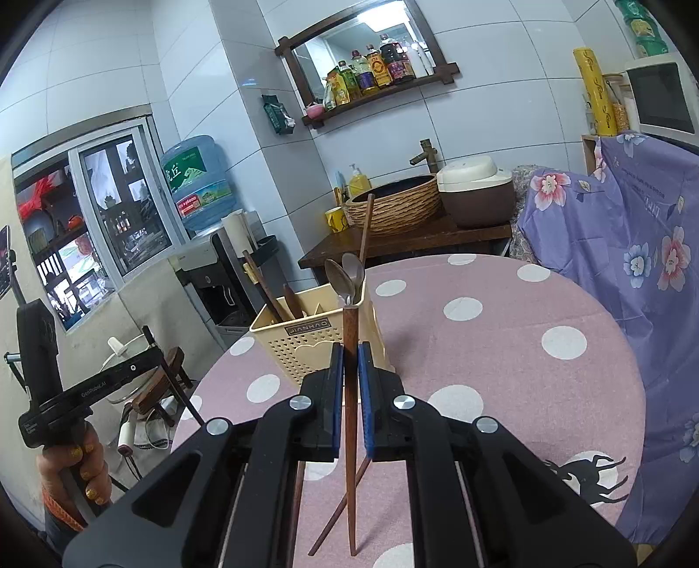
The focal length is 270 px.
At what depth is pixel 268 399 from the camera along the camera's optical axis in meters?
0.402

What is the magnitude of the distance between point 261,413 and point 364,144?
3.877 ft

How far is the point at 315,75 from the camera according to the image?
104.8 centimetres

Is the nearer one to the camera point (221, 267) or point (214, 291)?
point (221, 267)

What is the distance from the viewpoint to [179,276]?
1.061 metres

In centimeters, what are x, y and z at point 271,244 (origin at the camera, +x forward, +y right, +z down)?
(103.5, -31.3, -15.2)

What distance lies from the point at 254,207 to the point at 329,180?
436mm

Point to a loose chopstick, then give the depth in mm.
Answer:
(337,512), 202 mm

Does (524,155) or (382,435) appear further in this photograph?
(524,155)

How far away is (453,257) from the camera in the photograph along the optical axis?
2.041 ft

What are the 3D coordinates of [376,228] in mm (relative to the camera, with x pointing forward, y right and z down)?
(917, 91, -186)

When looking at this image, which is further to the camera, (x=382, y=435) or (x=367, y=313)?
(x=367, y=313)

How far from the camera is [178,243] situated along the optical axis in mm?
1092

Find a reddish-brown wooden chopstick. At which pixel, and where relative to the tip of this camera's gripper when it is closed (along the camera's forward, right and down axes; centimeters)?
[350,331], offset (-0.8, -0.1, -1.4)

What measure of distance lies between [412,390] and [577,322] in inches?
10.73

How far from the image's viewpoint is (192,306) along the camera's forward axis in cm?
110.5

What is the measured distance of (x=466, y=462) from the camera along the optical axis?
2.16 inches

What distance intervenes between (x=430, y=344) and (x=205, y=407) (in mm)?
432

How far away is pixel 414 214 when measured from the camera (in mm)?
850
